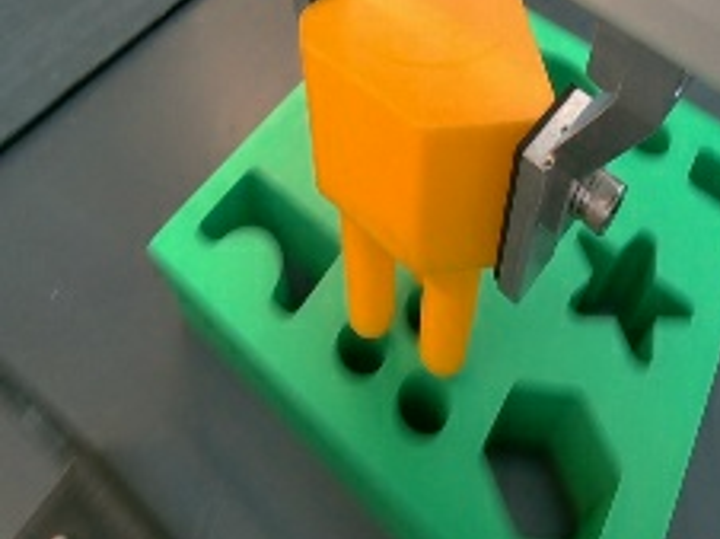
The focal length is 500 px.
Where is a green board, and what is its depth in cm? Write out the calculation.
Pixel: (600, 384)
Opposite edges: (152, 253), (698, 420)
Size in pixels = √((698 - 152)² + (420 - 253)²) = 571 px
Real size ≈ 24.3 cm
Depth = focal length · real size / size in pixels = 500 · 24.3 / 571 = 21.3 cm
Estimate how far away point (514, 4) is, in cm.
13.2
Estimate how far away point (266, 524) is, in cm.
22.8
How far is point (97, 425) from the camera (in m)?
0.24
